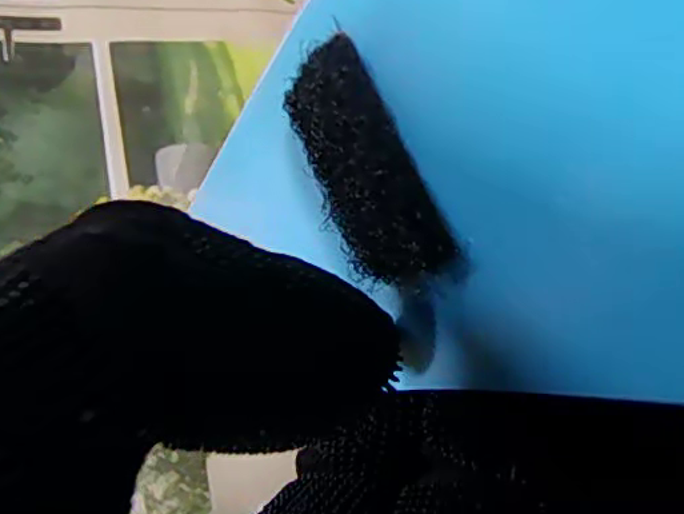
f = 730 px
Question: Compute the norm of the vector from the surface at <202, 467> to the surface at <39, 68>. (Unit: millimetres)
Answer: 328

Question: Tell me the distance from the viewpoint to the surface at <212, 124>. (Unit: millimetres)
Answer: 611

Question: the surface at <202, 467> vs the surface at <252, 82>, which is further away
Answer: surface at <252, 82>

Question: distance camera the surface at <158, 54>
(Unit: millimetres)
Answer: 634

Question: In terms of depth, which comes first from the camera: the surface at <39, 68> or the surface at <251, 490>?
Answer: surface at <251, 490>

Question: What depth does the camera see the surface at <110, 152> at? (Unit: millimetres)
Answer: 565

